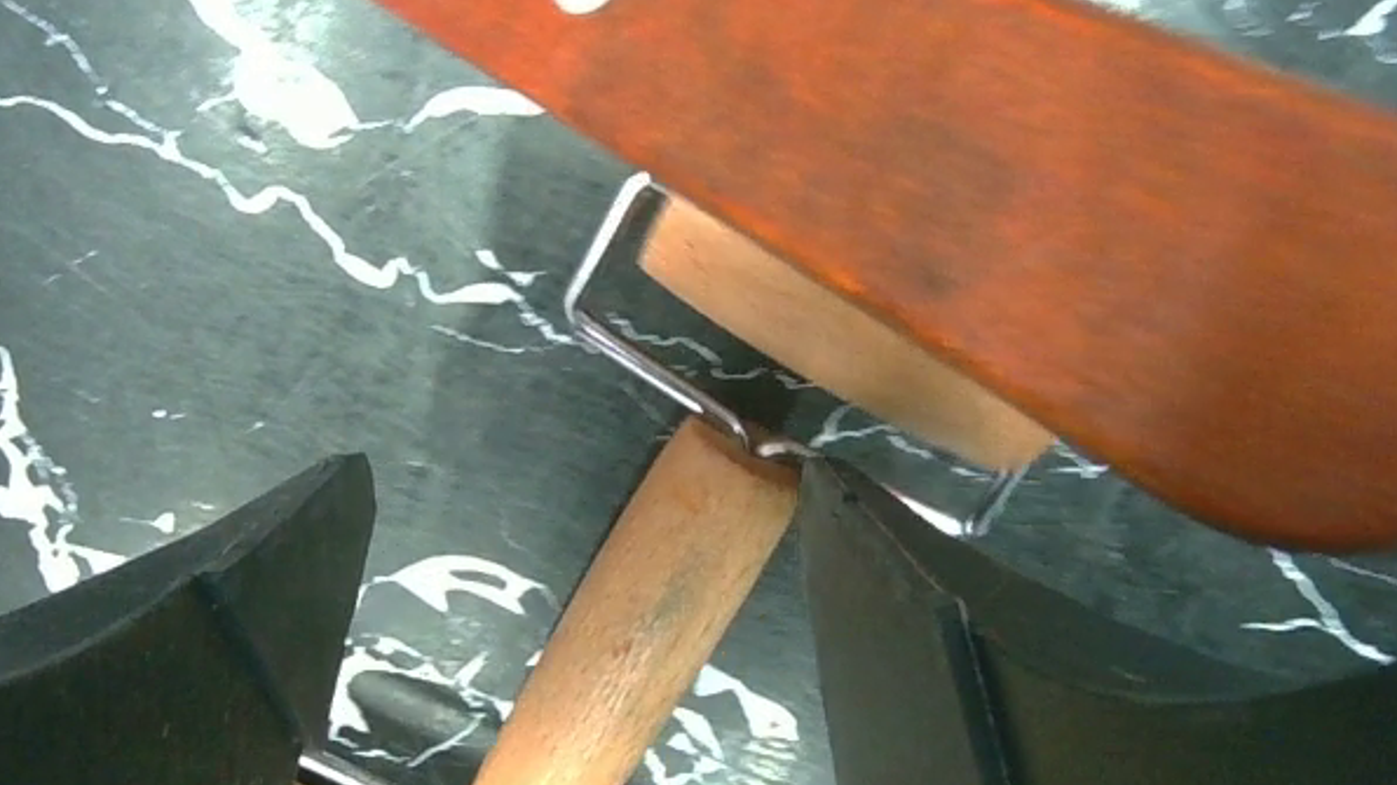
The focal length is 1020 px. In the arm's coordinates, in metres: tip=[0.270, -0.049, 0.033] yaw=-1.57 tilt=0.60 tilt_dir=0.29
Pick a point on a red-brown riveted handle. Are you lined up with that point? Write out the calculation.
Red-brown riveted handle: at (1041, 165)
Going straight down, the gripper lands at: (607, 426)
Gap right in the picture ≈ 0.046 m
Gap up in the picture ≈ 0.054 m
Picture right, in the arm's axes = (cos(yaw), sin(yaw)) = (cos(-1.57), sin(-1.57)) = (0.001, -1.000)
Picture up, in the arm's axes = (-sin(yaw), cos(yaw)) = (1.000, 0.001)
Move = gap right · picture right + gap up · picture up = 0.046 · (0.001, -1.000) + 0.054 · (1.000, 0.001) = (0.054, -0.046) m
Target = tip + move = (0.270, -0.049) + (0.054, -0.046) = (0.324, -0.095) m
Length of the move = √(0.054² + (-0.046)²) = 0.071 m
Lined up (within 0.02 m)? 0.071 ≥ 0.02, so no
